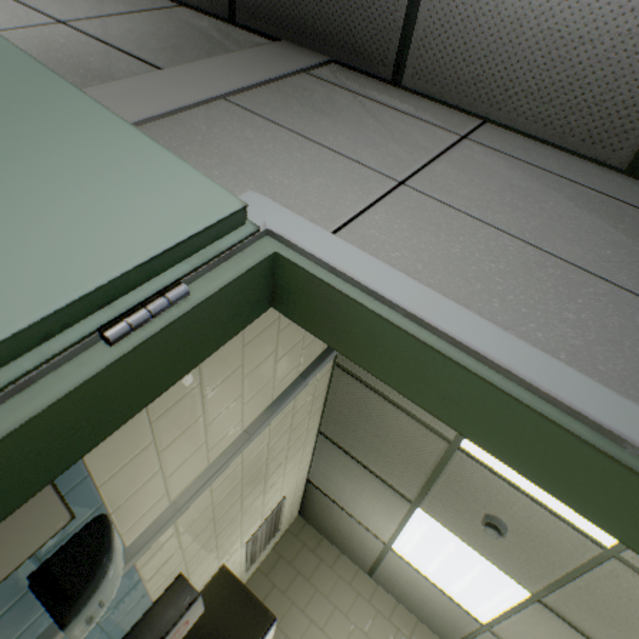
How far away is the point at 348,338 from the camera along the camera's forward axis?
1.11m

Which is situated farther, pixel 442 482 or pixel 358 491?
pixel 358 491

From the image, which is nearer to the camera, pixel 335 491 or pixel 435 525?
pixel 435 525

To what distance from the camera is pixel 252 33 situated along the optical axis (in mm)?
2228

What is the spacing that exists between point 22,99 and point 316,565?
536 centimetres

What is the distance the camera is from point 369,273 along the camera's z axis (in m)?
1.04

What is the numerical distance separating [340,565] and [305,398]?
2.95m

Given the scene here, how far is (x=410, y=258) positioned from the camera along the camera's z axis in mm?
1147

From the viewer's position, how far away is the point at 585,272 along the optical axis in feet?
3.92

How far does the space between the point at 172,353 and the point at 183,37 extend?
1815mm

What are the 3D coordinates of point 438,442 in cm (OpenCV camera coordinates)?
(81, 81, 319)

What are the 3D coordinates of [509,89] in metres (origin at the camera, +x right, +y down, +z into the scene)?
(0.73, -0.89, 1.66)

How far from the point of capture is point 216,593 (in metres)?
3.66

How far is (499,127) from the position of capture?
1770 millimetres

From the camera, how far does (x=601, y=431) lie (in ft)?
2.79

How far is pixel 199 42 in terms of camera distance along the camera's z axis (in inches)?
80.7

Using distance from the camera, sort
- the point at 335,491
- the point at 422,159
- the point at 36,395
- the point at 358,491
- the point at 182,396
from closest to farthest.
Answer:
the point at 36,395 → the point at 422,159 → the point at 182,396 → the point at 358,491 → the point at 335,491

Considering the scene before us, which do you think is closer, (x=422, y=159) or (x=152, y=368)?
(x=152, y=368)

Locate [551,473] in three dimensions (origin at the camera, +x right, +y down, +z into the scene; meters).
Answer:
(0.47, 0.30, 0.95)

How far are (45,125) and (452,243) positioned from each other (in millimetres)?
1065

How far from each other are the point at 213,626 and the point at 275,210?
348cm

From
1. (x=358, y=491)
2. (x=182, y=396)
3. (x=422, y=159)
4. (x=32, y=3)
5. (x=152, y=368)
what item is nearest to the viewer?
(x=152, y=368)

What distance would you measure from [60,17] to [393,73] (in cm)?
160
